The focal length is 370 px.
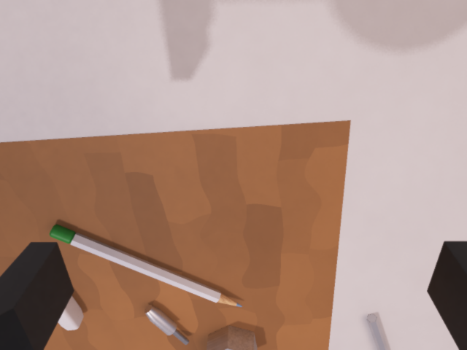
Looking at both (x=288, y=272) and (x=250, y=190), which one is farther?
(x=288, y=272)

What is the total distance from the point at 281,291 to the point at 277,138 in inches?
4.23

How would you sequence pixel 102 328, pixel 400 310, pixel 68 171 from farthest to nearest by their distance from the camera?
pixel 102 328
pixel 400 310
pixel 68 171

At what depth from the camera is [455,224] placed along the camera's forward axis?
193mm

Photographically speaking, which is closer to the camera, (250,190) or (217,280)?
(250,190)

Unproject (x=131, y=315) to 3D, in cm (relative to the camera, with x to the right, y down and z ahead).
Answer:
(-6.8, 9.5, 24.6)

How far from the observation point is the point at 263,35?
0.144 metres

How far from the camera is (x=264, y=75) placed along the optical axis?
153mm

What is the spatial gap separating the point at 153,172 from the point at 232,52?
0.071 m

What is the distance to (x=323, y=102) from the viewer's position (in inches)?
6.22

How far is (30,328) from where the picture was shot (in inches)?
3.46

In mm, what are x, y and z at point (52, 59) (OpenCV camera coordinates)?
(-75, -48, 152)

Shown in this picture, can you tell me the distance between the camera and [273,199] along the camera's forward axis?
188 millimetres

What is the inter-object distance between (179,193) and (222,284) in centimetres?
7.2

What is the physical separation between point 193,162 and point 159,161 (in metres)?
0.017

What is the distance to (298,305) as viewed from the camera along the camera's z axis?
0.234m

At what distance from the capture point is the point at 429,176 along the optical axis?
177 millimetres

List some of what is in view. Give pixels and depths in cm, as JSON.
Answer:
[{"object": "plug", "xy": [164, 322], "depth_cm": 23.6}, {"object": "hex key", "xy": [377, 331], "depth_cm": 23.8}, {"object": "pencil", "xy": [139, 264], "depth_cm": 21.0}]
